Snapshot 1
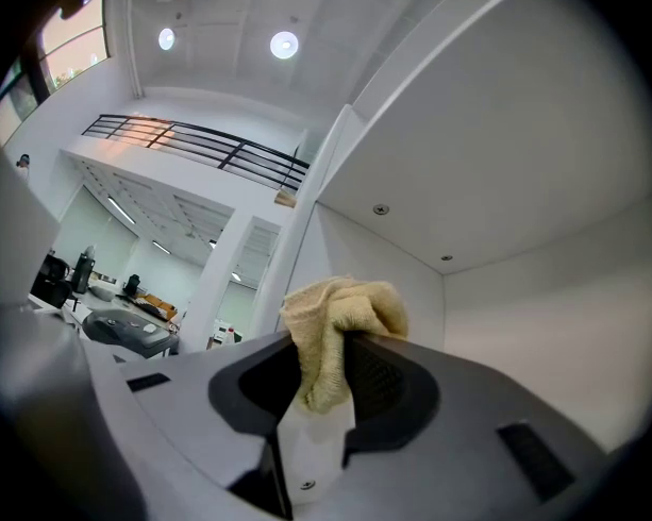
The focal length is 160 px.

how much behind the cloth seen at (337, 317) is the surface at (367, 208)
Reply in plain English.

About 2.1 inches further away.

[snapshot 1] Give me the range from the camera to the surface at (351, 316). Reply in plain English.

Somewhere near 3.5 inches.

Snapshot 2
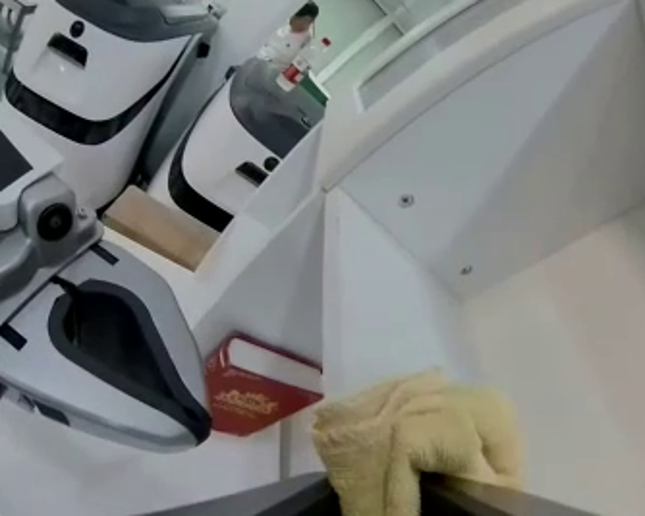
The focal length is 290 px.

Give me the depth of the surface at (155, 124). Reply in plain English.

The surface at (155, 124) sits about 55.9 inches away.

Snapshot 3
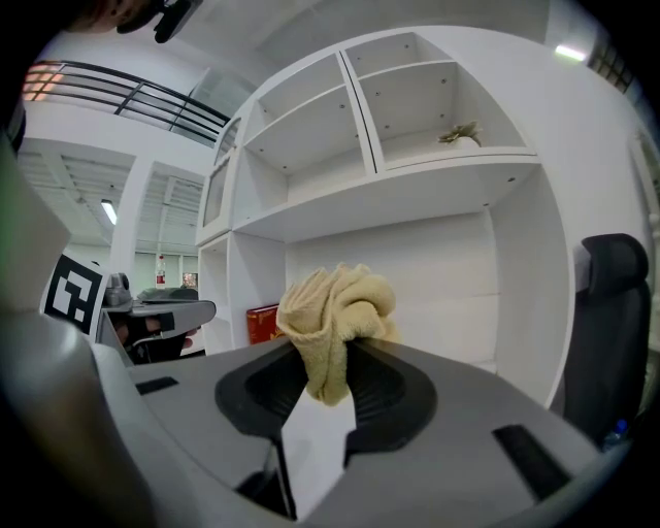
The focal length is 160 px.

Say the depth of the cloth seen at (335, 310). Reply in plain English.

Looks like 3.9 inches.

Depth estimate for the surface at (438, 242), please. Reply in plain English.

The surface at (438, 242) sits about 15.2 inches away.

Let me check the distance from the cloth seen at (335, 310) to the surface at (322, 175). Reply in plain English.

I get 23.0 inches.

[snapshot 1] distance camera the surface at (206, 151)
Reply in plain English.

Close to 71.1 inches.

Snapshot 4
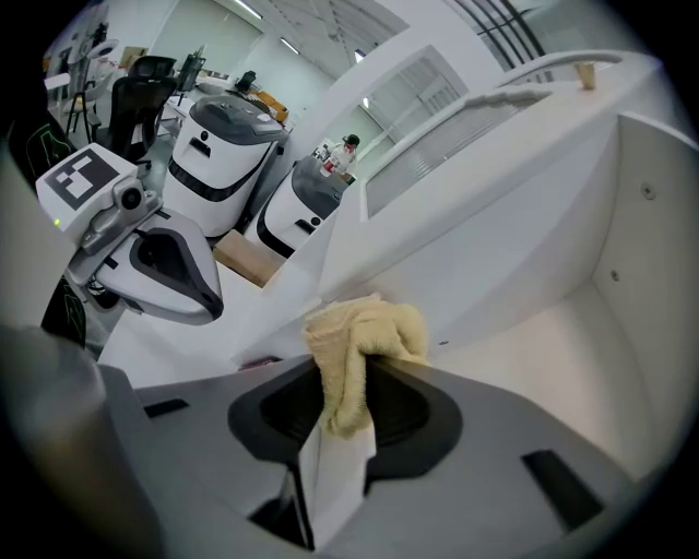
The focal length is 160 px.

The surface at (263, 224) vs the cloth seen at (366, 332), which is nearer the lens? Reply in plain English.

The cloth seen at (366, 332), by the look of it.

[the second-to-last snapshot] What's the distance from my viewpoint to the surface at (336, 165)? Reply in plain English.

Its depth is about 20.8 inches.

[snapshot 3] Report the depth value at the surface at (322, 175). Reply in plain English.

Somewhere near 21.9 inches.

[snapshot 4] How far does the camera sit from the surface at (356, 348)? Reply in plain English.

Roughly 3.7 inches from the viewpoint.

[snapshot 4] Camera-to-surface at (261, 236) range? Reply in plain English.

36.1 inches, roughly.

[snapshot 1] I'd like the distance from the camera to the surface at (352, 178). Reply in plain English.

About 4.5 inches.

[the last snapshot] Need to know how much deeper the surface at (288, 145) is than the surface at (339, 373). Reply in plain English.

The gap is 37.4 inches.

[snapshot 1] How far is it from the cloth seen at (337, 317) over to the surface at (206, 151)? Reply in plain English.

Somewhere around 118.6 inches.

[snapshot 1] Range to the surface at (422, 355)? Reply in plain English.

It's about 2.2 inches away.

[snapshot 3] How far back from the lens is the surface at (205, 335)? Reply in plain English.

Somewhere near 18.8 inches.

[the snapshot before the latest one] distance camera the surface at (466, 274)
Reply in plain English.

13.5 inches.

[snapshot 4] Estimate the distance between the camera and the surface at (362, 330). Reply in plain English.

It's 3.8 inches away.

